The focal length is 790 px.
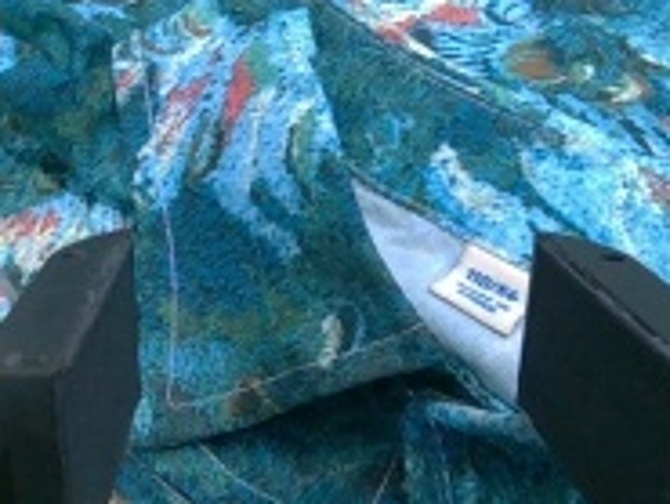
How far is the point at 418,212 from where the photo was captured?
146 millimetres

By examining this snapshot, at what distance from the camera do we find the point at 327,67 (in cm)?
15.7

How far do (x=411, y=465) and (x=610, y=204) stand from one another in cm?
5.9

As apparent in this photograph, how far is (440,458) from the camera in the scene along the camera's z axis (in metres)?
0.120

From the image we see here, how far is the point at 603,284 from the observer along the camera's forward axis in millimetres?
87

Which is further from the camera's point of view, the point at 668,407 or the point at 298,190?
the point at 298,190

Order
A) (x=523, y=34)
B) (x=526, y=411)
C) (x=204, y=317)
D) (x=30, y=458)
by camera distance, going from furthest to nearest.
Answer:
(x=523, y=34) > (x=204, y=317) > (x=526, y=411) > (x=30, y=458)

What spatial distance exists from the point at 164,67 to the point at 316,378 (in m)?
0.068

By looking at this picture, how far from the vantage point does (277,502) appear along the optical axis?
12.4 cm

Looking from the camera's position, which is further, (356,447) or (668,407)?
(356,447)

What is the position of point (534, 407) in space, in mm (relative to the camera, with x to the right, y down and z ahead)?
(26, 20, 106)

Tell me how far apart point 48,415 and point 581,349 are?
56 mm

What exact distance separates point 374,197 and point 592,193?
3.8cm

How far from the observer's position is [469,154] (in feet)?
0.497

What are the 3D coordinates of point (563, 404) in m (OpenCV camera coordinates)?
(0.026, 0.017, 0.092)

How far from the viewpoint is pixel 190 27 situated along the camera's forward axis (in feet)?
0.497

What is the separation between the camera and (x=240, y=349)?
130 mm

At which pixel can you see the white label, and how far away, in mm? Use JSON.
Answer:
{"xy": [483, 288], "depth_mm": 136}
